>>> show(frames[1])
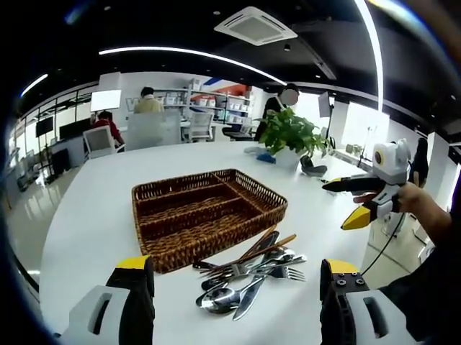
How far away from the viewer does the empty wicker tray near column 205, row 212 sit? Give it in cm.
roughly 32.4 centimeters
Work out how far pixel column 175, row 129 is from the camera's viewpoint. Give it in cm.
roughly 106.5 centimeters
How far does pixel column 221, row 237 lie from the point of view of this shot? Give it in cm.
roughly 26.0 centimeters
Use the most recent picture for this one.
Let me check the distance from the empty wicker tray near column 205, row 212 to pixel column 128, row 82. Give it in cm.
roughly 494.2 centimeters
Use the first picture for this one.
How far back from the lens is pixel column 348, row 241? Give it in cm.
roughly 32.4 centimeters
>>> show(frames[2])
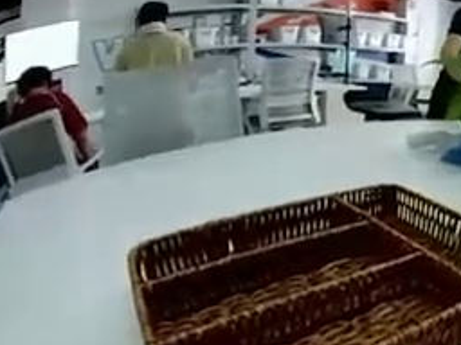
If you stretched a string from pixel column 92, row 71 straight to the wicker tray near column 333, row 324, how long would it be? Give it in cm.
roughly 472.0 centimeters
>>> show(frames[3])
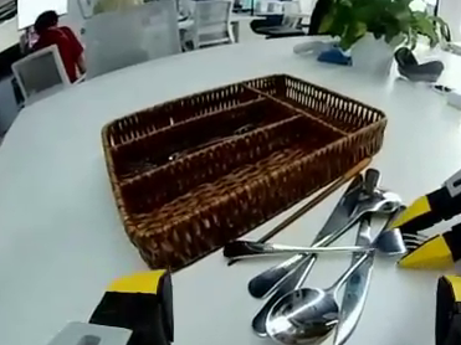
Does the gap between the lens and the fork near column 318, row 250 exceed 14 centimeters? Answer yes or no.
yes
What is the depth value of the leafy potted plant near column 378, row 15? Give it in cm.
roughly 51.0 centimeters
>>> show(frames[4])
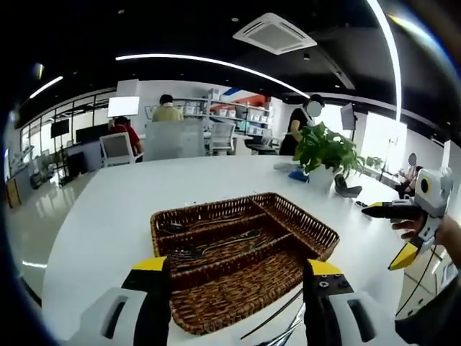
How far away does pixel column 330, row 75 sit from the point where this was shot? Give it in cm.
roughly 250.1 centimeters
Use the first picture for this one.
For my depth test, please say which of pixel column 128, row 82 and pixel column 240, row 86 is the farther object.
pixel column 240, row 86
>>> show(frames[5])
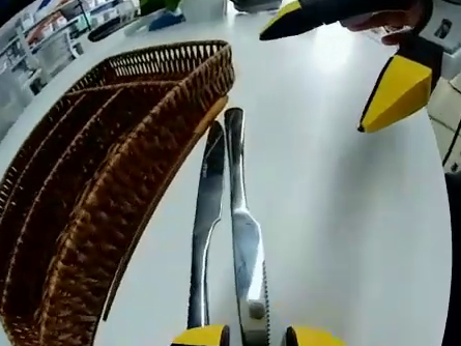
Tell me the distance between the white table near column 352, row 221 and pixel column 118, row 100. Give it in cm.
roughly 24.2 centimeters
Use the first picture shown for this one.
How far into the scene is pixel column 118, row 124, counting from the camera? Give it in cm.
roughly 304.0 centimeters
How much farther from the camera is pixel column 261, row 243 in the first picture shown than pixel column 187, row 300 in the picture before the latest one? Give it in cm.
13.3 centimeters
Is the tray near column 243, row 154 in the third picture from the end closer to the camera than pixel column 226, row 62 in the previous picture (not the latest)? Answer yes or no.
yes
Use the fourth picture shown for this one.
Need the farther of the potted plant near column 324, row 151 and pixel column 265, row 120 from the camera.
pixel column 265, row 120
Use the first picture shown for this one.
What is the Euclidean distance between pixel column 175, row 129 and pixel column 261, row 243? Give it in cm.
roughly 109.2 centimeters
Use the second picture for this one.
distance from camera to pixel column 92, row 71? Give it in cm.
roughly 439.2 centimeters
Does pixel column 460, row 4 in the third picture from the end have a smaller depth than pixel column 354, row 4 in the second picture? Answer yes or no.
yes
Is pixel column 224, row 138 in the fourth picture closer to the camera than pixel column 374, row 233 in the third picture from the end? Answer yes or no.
no
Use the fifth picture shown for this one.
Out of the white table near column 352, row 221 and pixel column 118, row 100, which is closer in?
the white table near column 352, row 221
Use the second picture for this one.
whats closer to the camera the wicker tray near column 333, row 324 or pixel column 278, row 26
the wicker tray near column 333, row 324
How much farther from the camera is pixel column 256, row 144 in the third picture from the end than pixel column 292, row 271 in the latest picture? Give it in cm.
20.0 centimeters
